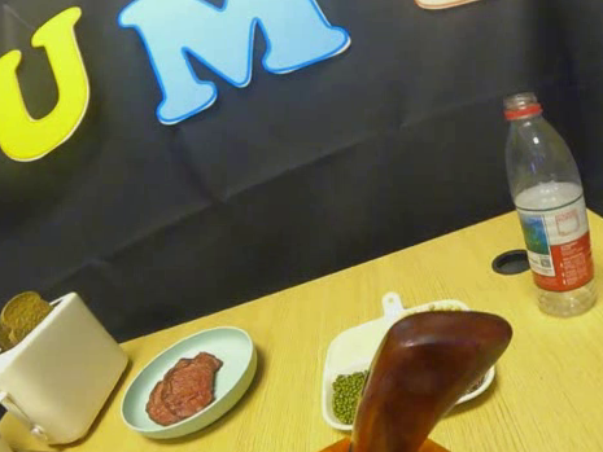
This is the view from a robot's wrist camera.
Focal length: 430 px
Q: Distance from camera: which is greater, the point at 492,412 or the point at 44,288?
A: point at 44,288
Q: Assess if the point at 528,400 is at a larger distance from the camera than the point at 64,227.
A: No
Q: Report the depth value at the point at 92,363. I need it in centimetres. Just the number.
A: 53.8
Q: Give the depth of the point at 182,377 relative to the camera. I need it in centimetres. Just the number.
A: 47.3
Q: Could you estimate how far the point at 520,180 is from the camera in centimetres? Just the number.
A: 29.2
